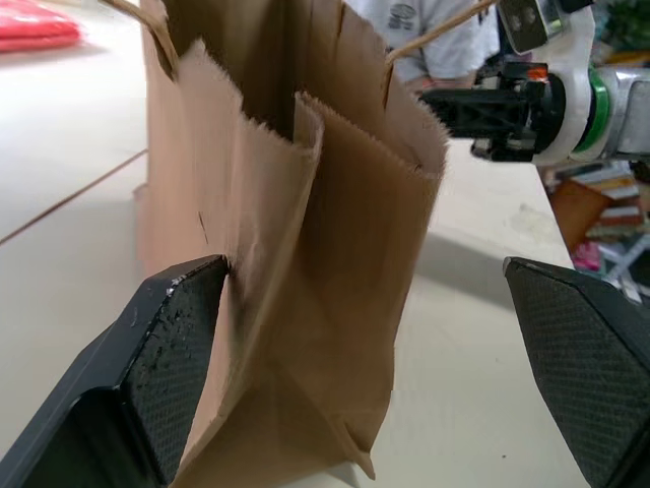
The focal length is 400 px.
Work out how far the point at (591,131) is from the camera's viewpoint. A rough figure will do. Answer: About 0.26 m
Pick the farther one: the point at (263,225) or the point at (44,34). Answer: The point at (44,34)
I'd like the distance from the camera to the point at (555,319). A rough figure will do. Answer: About 0.08 m
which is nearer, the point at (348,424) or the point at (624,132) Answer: The point at (348,424)
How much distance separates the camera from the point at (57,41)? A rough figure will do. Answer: About 0.44 m
